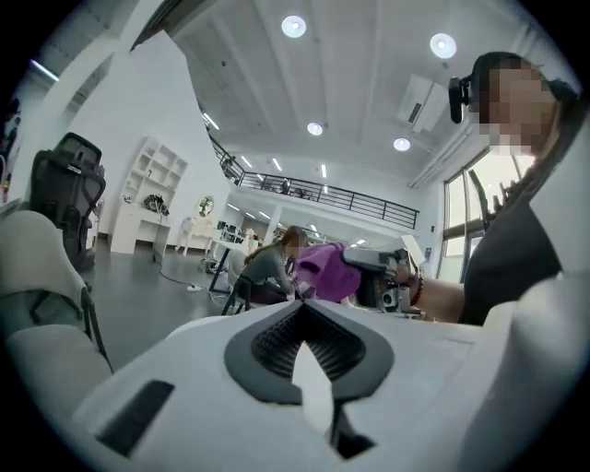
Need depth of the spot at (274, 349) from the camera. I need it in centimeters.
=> approximately 6.9 centimeters
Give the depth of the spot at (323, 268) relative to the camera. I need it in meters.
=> approximately 0.194 meters
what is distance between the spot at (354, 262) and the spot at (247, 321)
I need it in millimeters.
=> approximately 165 millimeters
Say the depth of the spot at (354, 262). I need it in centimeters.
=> approximately 19.3 centimeters
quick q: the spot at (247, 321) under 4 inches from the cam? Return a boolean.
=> true
